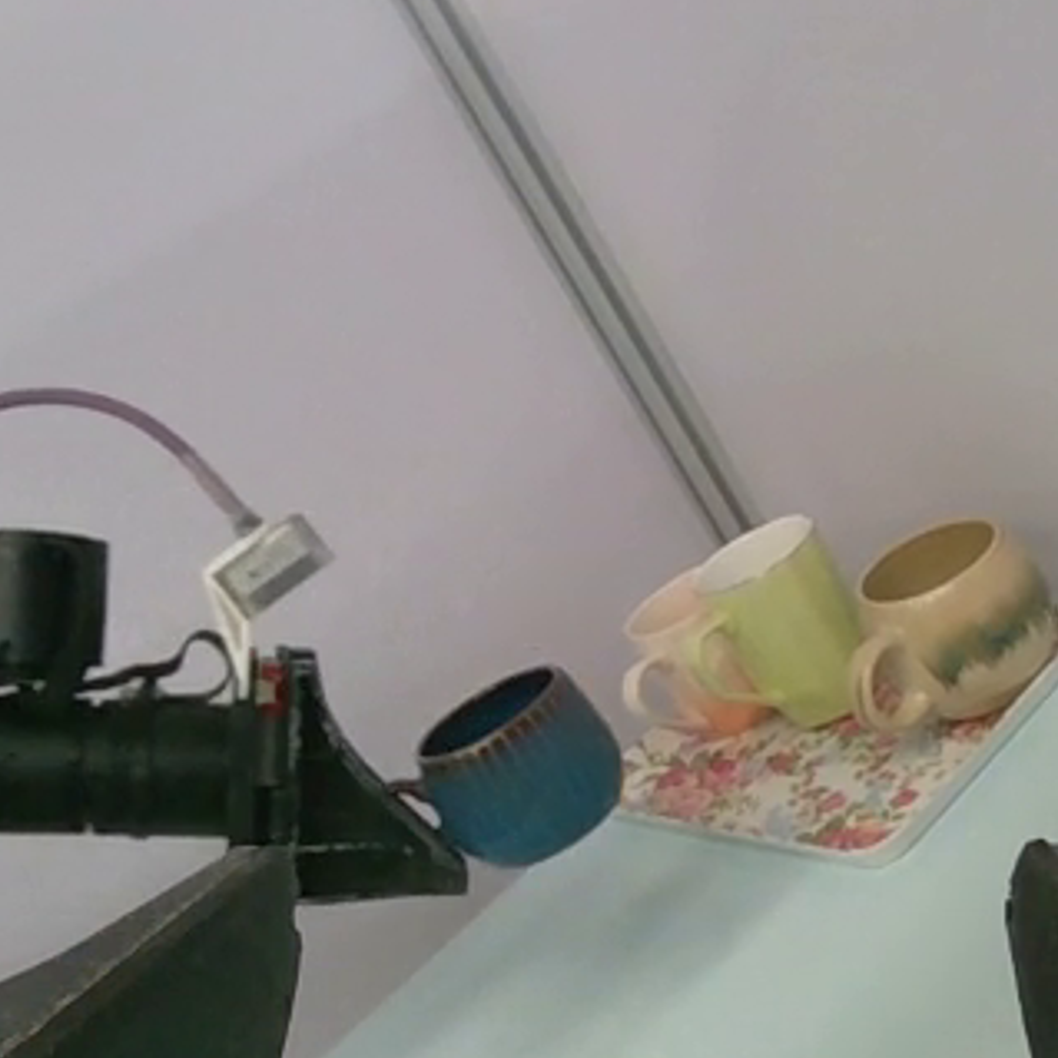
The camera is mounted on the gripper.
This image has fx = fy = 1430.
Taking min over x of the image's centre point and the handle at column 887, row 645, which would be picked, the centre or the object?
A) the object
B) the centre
B)

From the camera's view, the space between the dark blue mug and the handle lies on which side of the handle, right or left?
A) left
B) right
A)

